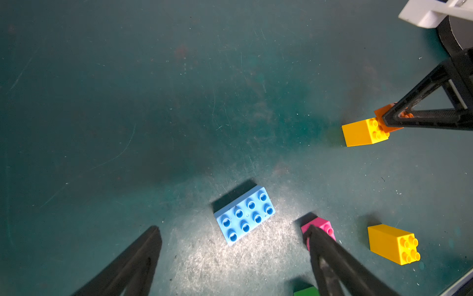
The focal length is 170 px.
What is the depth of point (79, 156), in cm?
16.3
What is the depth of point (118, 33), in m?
0.185
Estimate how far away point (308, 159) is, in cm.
23.0
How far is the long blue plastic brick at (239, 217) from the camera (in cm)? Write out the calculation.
Actual span: about 6.1 cm
Edge pixels: (221, 230), (269, 198)
Apparent span = sqrt((269 - 221)^2 + (230 - 198)^2) = 58 px
Depth = focal length * actual span / apparent span = 170 * 6.1 / 58 = 17.9 cm
